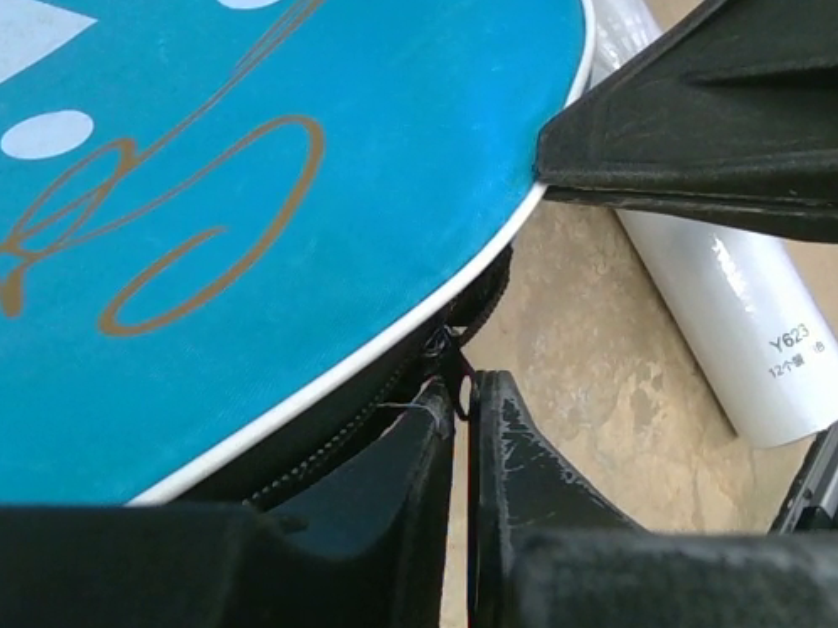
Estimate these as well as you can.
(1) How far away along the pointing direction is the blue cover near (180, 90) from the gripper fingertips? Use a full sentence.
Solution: The blue cover near (180, 90) lies ahead of the gripper tips, along the gripper axis, by 66 mm.
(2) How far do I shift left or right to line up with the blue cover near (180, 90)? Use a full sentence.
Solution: The TCP must translate sideways to align with the blue cover near (180, 90), by 72 mm left.
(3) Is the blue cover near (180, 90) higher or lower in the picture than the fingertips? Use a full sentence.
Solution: In the picture, the blue cover near (180, 90) appears higher than the fingertips.
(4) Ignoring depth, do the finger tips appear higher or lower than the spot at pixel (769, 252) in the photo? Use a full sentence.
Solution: In the photo, the finger tips appear lower than the spot at pixel (769, 252).
